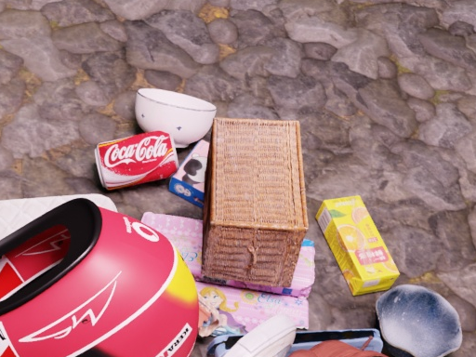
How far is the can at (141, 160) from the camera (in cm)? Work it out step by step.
Endpoints: (95, 168), (175, 150)
Actual span ≈ 10.9 cm
Span in the image = √((175 - 95)² + (168 - 150)²) = 82 px
Focal length ≈ 850 px
Distance from the camera = focal length · actual span / span in the image = 850 · 10.9 / 82 = 113.0 cm
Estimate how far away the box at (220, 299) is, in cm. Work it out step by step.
Endpoints: (141, 220), (312, 243)
Actual span ≈ 22.0 cm
Span in the image = √((312 - 141)² + (243 - 220)²) = 173 px
Distance from the camera = focal length · actual span / span in the image = 850 · 22.0 / 173 = 108.1 cm
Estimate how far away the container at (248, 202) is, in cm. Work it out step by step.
Endpoints: (259, 119), (253, 284)
Actual span ≈ 20.7 cm
Span in the image = √((259 - 253)² + (284 - 119)²) = 165 px
Distance from the camera = focal length · actual span / span in the image = 850 · 20.7 / 165 = 106.6 cm
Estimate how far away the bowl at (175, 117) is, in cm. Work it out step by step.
Endpoints: (134, 105), (209, 130)
Actual span ≈ 11.0 cm
Span in the image = √((209 - 134)² + (130 - 105)²) = 79 px
Distance from the camera = focal length · actual span / span in the image = 850 · 11.0 / 79 = 118.4 cm
